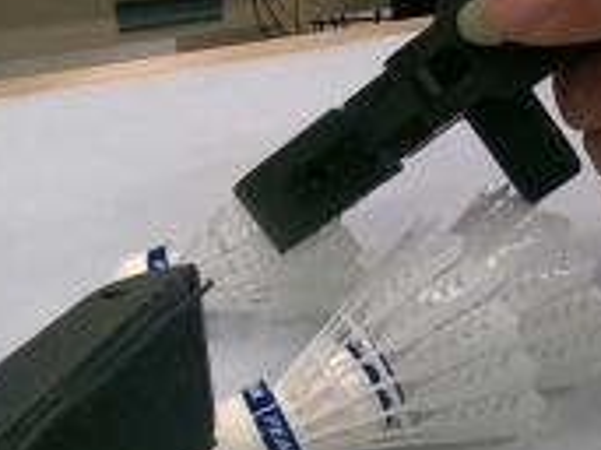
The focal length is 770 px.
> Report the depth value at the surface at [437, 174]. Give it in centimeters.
around 35.6 centimeters
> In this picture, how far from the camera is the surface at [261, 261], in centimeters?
around 24.9 centimeters
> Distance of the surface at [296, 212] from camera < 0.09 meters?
no
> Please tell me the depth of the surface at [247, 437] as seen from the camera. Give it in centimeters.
around 18.3 centimeters
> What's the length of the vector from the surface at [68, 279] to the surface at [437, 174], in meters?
around 0.164 meters
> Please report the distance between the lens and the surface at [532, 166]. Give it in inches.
around 8.5 inches
